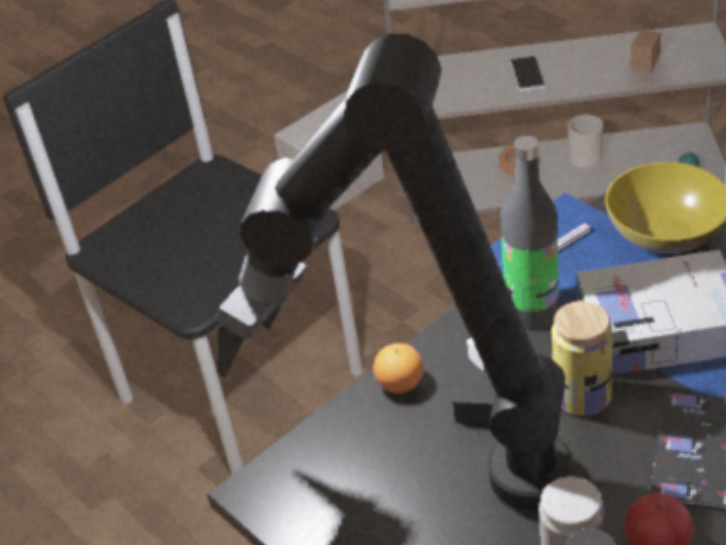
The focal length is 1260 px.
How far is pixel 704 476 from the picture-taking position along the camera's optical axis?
1.54 m

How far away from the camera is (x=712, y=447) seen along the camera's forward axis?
1.57 meters

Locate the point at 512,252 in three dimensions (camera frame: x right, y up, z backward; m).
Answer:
(0.201, 0.026, -1.689)

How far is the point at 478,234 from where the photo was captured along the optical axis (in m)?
1.31

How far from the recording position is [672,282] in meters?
1.72

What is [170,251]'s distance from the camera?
8.525 feet

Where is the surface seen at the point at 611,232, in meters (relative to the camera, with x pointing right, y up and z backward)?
(0.379, 0.061, -1.910)

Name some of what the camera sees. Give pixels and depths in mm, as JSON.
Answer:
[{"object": "bowl", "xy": [667, 206], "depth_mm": 1923}]

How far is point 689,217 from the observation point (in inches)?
74.95

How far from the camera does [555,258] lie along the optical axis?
5.590 ft

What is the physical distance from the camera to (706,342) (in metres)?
1.67
